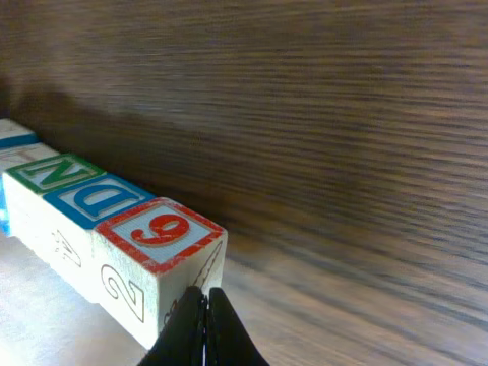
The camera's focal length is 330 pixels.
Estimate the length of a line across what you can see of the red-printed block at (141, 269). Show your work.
Real span: about 4.4 cm
Opposite edges: (103, 304), (202, 216)
Span in pixels = sqrt((202 - 103)^2 + (304 - 216)^2) = 132 px
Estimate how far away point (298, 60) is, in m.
0.092
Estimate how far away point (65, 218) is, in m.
0.113
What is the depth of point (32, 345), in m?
0.243
